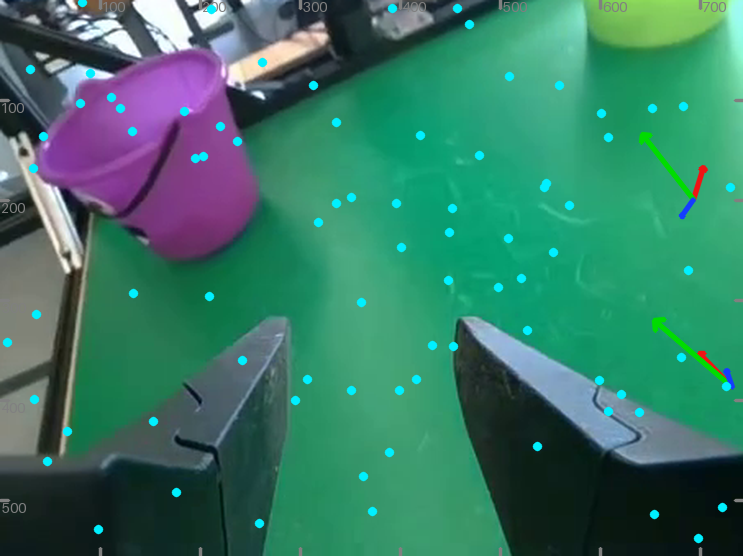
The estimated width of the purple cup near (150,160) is 14.2 centimeters.
